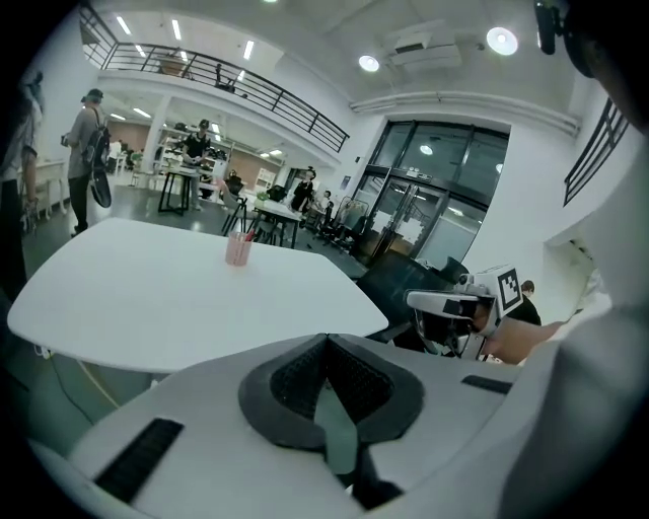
pixel x=318, y=161 distance to camera	4.8 metres
estimated 3D distance, pixel x=222, y=216 to pixel x=318, y=161	3.6 metres
pixel x=222, y=216 depth value	3.0 metres
camera range to pixel x=434, y=263	2.8 metres
pixel x=325, y=319 distance from lens	0.5 metres
pixel x=205, y=221 camera range	2.4 metres
